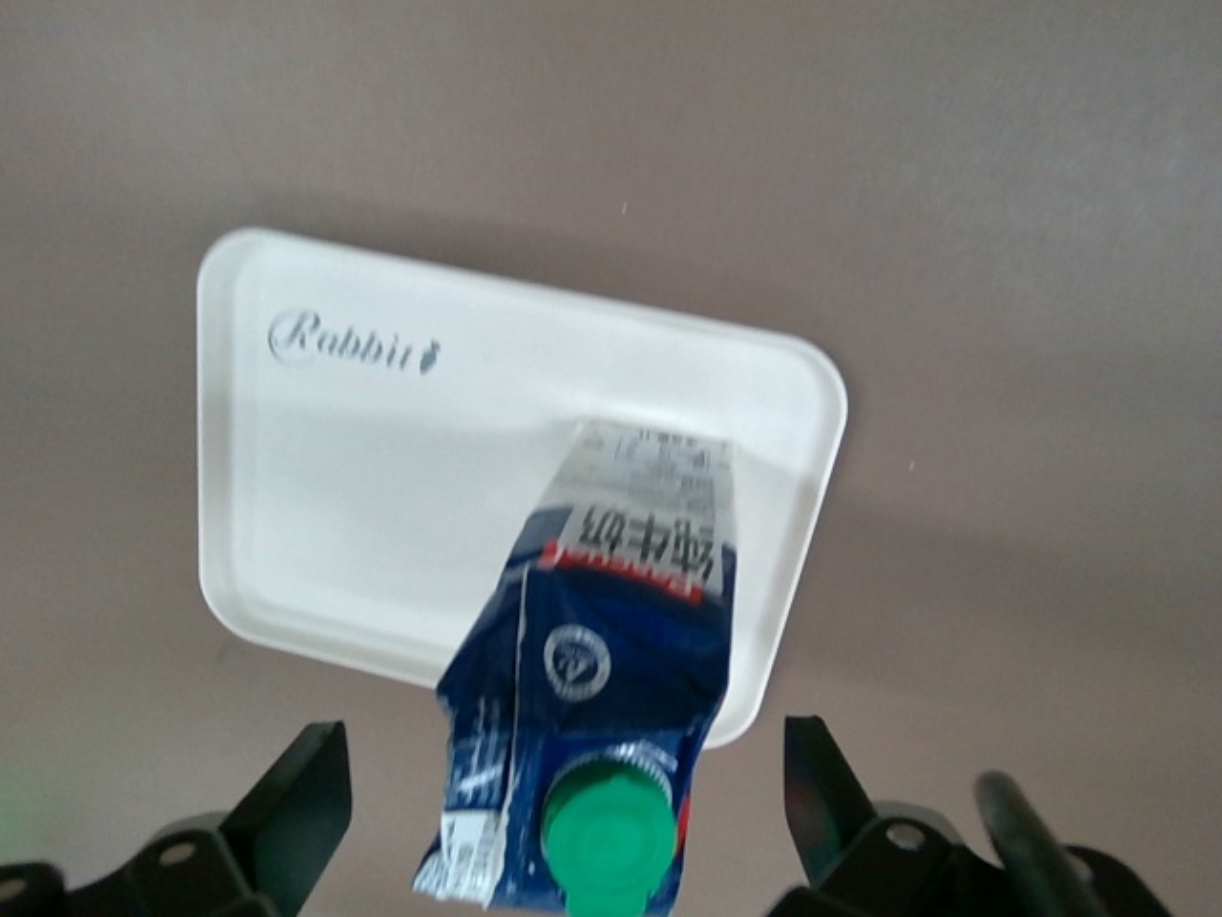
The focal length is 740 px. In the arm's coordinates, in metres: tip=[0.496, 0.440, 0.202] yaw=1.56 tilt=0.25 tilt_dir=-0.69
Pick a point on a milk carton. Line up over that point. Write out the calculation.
Milk carton: pixel (602, 669)
Where the gripper would land: (567, 730)
Offset right in the picture ≈ 0.006 m
Offset up in the picture ≈ 0.006 m
Picture right, in the arm's axes = (cos(yaw), sin(yaw)) = (cos(1.56), sin(1.56)) = (0.011, 1.000)
Picture up, in the arm's axes = (-sin(yaw), cos(yaw)) = (-1.000, 0.011)
Move = offset right * picture right + offset up * picture up = 0.006 * (0.011, 1.000) + 0.006 * (-1.000, 0.011) = (-0.006, 0.006) m
Goal = tip + move = (0.496, 0.440) + (-0.006, 0.006) = (0.490, 0.446) m
Length of the move = sqrt((-0.006)^2 + 0.006^2) = 0.008 m
Lined up already (within 0.02 m)? 0.008 < 0.02, so yes
